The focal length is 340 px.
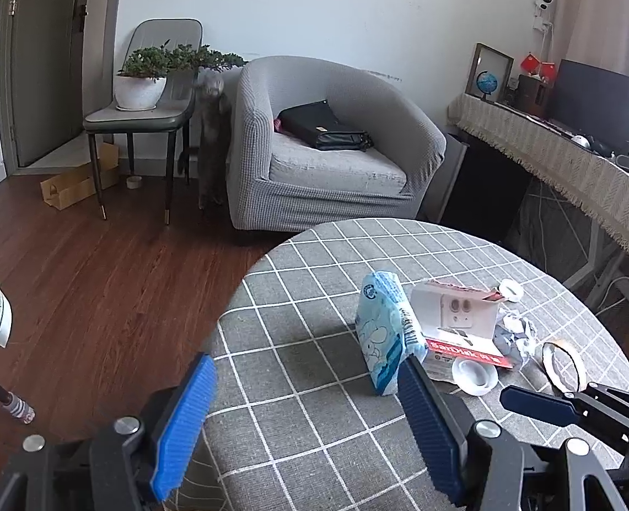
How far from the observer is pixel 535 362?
0.868 feet

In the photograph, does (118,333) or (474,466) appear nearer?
(474,466)

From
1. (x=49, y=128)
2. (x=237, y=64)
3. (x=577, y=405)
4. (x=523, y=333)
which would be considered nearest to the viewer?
(x=577, y=405)

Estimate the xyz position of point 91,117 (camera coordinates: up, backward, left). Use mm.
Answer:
(548, -1020, 852)

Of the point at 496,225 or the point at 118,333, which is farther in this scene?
the point at 496,225

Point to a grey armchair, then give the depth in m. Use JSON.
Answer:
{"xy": [335, 145], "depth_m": 1.188}

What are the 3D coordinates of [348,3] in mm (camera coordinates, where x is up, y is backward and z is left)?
(1157, -1232, -165)

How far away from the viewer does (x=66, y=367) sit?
26.07 inches

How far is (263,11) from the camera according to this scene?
1.221 meters

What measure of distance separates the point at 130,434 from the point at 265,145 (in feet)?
3.128

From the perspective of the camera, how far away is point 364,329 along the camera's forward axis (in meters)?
0.243

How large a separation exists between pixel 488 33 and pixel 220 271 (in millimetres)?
1730

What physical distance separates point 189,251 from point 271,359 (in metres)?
1.020

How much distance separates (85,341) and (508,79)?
7.076 ft

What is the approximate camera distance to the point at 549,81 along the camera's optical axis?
1.292m

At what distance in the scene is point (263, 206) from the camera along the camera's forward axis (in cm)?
107.1

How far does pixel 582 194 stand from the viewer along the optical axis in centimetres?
79.6

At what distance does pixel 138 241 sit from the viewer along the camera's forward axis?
114.5 centimetres
